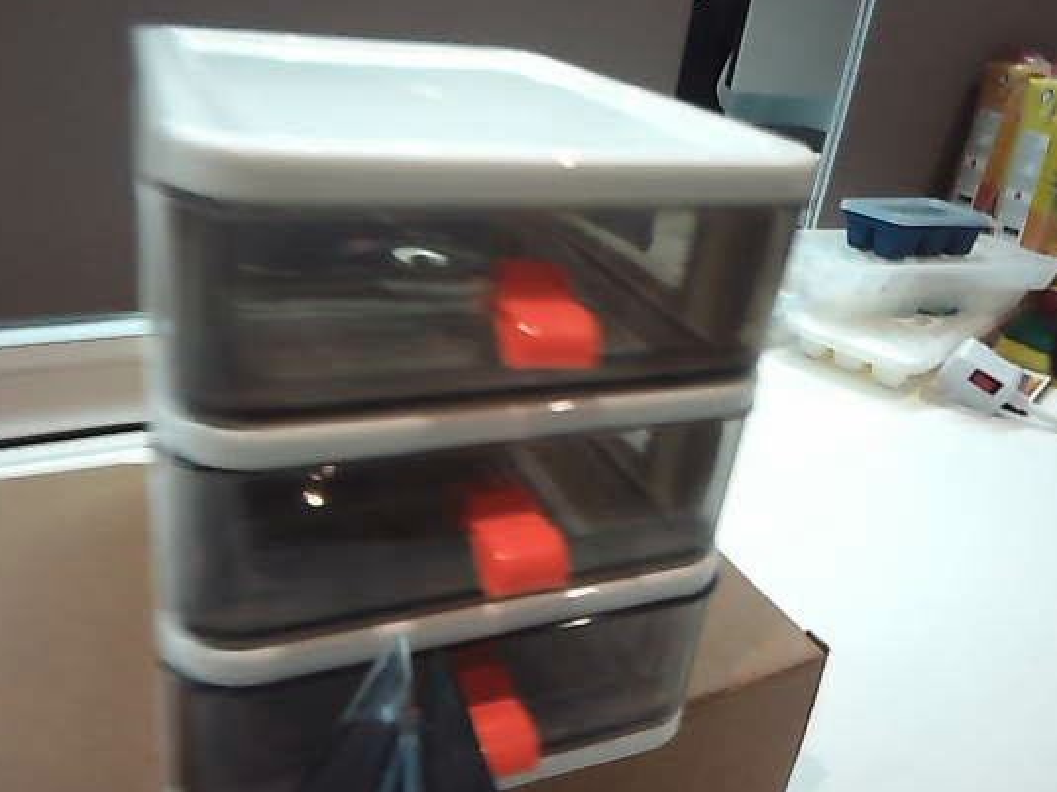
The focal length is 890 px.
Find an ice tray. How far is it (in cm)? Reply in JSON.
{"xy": [922, 230], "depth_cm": 72.7}
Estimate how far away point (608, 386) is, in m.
0.20
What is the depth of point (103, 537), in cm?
30.5
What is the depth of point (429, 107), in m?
0.22
